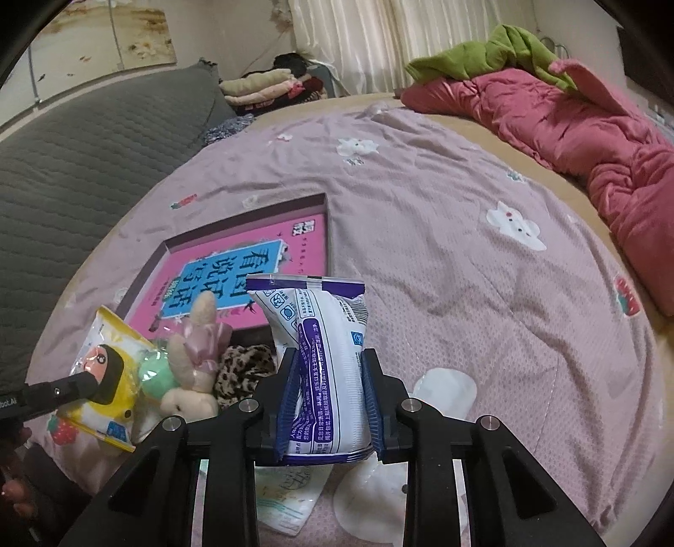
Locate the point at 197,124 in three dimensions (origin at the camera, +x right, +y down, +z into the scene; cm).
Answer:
(-72.8, -88.8, 106.1)

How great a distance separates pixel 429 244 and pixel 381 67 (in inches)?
105.20

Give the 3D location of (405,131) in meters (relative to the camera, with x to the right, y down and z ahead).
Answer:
(0.181, -0.389, 0.540)

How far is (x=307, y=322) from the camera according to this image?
0.12 metres

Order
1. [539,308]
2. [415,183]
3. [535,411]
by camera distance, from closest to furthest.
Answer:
1. [535,411]
2. [539,308]
3. [415,183]

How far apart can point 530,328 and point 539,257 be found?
0.09 m

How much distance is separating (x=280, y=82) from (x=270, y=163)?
1.39 meters

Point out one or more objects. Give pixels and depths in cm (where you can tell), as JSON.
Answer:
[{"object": "mauve bedspread", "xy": [442, 177], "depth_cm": 37.0}, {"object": "leopard scrunchie", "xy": [240, 370], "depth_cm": 16.2}, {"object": "grey headboard", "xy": [76, 168]}]

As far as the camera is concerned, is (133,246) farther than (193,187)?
No

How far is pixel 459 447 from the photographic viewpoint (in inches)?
2.42

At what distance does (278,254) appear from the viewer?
0.31m

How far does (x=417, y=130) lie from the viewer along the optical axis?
517 mm

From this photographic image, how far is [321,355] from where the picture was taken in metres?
0.11

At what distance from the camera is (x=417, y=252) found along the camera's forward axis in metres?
0.27

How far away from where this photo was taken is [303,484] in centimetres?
12.4

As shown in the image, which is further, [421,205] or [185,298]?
[421,205]

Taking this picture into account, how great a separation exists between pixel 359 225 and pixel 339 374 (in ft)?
0.80

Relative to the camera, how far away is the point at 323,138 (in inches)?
23.23
